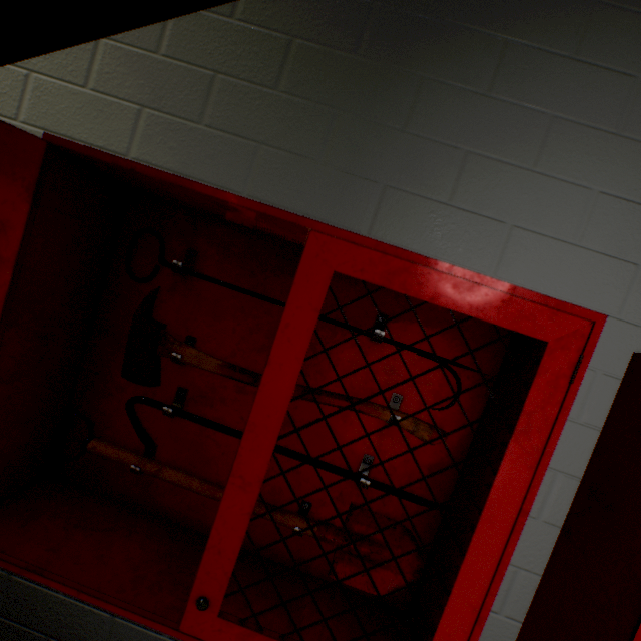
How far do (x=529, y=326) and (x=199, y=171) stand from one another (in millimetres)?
1021

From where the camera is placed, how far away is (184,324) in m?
1.04

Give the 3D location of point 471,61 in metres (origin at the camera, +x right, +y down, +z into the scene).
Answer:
(0.45, -0.77, 0.95)

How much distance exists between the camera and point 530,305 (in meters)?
0.68

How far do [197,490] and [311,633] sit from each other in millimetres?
501

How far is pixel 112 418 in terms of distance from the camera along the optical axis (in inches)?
42.1

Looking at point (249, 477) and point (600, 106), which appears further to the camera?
point (600, 106)

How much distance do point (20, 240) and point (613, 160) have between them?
5.21ft

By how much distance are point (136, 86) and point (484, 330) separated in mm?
1337

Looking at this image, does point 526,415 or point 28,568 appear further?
point 28,568

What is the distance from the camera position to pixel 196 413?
41.3 inches

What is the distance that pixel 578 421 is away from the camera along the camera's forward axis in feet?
3.21

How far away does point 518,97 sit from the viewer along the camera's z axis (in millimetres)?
948

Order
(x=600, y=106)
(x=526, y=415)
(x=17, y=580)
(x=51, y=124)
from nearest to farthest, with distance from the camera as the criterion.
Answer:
1. (x=526, y=415)
2. (x=600, y=106)
3. (x=51, y=124)
4. (x=17, y=580)

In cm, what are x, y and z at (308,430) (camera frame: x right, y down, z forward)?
(-4, 35, 103)

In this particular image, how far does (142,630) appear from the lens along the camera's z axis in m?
1.11

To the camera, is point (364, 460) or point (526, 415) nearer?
point (526, 415)

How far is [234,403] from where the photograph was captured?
1039 millimetres

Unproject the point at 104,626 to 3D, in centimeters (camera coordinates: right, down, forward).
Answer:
(-75, 107, 112)

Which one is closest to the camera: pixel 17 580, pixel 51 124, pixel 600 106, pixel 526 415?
pixel 526 415

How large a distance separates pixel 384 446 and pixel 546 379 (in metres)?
0.51

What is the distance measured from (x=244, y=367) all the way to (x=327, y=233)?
21.2 inches

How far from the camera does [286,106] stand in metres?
1.00
